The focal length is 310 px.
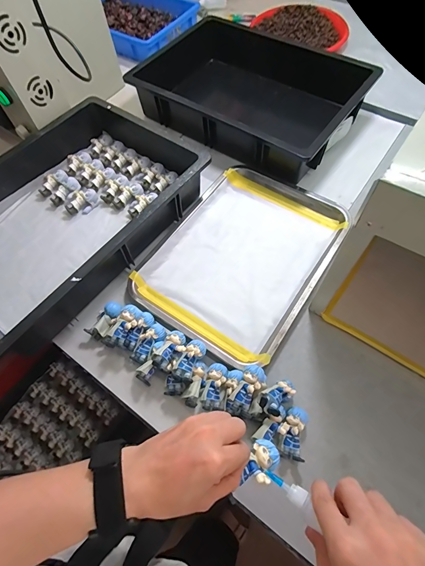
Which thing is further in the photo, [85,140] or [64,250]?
[85,140]

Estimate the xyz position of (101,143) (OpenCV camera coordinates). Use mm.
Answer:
(-237, -298, 669)

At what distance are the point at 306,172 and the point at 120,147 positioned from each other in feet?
1.259

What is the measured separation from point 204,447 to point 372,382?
302mm

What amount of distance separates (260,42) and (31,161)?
57.5 cm

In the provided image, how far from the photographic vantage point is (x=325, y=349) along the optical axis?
0.466 meters

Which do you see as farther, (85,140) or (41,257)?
(85,140)

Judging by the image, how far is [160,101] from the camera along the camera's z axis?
652 millimetres

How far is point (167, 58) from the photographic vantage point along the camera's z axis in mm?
701

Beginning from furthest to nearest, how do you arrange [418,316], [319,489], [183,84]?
[183,84], [418,316], [319,489]

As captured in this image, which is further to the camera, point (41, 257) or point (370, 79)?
point (370, 79)

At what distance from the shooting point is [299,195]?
60.9cm

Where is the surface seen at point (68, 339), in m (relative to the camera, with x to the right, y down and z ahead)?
(-0.228, 0.089, 0.496)

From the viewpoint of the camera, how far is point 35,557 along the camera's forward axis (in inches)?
9.02

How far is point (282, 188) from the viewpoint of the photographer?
0.621 metres

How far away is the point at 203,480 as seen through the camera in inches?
9.43

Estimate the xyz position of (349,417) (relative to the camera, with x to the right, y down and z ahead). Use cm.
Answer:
(18.4, 18.2, 42.3)

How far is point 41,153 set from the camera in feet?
1.976

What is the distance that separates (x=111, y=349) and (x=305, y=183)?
47.3cm

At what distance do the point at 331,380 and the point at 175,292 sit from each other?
0.900 feet

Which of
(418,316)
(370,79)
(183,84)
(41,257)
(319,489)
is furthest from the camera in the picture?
(183,84)

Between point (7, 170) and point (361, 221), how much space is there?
0.599 m

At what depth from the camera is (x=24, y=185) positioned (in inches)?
23.95
